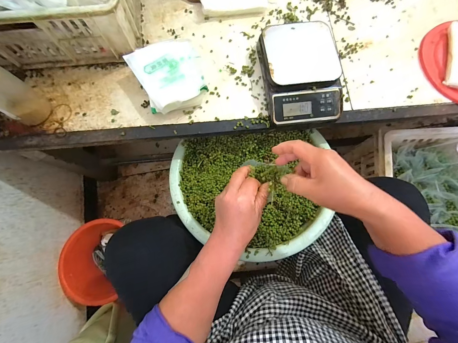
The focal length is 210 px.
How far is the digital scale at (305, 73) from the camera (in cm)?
43.9
